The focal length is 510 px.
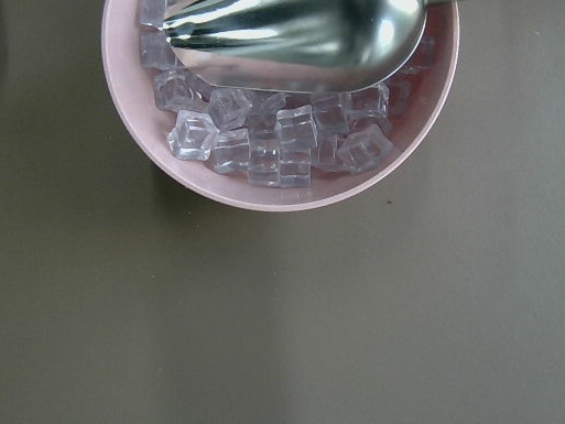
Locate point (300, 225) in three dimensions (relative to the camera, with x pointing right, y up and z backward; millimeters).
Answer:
(13, -10, -376)

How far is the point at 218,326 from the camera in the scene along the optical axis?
1.252ft

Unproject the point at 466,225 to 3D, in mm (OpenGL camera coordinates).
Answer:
(134, -10, -365)

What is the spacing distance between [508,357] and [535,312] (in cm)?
3.8

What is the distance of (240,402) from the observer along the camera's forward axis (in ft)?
1.247

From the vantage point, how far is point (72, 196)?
39.1 centimetres

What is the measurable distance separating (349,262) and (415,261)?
48 millimetres

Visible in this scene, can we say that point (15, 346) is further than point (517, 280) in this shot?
Yes

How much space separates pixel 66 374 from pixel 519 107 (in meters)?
0.388

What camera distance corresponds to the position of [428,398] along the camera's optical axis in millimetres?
368

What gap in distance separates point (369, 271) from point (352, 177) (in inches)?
3.67

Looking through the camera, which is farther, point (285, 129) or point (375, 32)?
point (285, 129)

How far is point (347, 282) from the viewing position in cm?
37.3

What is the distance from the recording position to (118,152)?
38.8 cm

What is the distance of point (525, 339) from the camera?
361 millimetres

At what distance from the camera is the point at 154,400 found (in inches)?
15.18

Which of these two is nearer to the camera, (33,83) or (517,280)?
(517,280)

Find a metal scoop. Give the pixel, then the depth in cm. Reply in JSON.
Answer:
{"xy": [307, 9], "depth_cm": 26.5}
